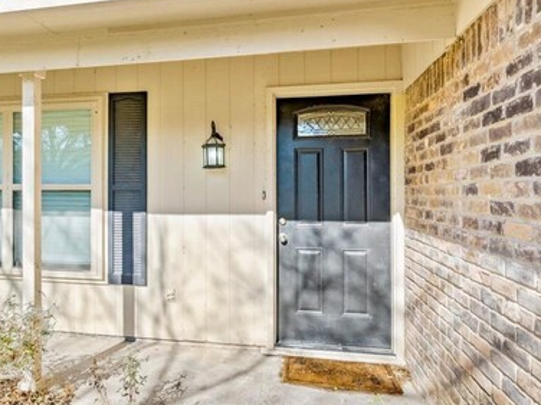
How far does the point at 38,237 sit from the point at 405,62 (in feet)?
9.60

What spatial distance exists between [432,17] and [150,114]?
226 centimetres

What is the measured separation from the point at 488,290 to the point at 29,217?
262 centimetres

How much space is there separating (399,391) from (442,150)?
156 centimetres

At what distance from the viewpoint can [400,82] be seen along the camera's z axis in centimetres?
370

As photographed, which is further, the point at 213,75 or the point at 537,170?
the point at 213,75

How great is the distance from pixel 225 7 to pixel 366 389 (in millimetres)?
2514

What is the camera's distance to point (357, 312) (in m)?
3.75

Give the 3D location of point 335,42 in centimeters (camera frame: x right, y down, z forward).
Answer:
(34, -87, 265)

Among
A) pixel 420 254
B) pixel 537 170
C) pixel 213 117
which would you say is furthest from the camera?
pixel 213 117

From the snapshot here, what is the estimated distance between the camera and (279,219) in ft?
12.4

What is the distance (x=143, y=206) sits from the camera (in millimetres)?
3855

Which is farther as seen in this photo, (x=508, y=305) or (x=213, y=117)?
(x=213, y=117)

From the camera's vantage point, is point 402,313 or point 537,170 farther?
point 402,313

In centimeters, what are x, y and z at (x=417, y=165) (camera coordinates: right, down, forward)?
(96, -24, 330)

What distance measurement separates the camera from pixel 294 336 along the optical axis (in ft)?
12.4

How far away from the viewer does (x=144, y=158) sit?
3868 mm

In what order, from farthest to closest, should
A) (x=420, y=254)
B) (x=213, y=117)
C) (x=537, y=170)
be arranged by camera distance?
1. (x=213, y=117)
2. (x=420, y=254)
3. (x=537, y=170)

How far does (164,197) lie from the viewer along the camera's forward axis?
3.85 metres

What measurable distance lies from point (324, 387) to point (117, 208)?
219cm

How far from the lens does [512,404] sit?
1.82 m

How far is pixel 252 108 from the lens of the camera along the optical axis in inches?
150

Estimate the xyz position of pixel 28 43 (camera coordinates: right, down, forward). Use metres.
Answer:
(-1.56, -1.03, 2.80)
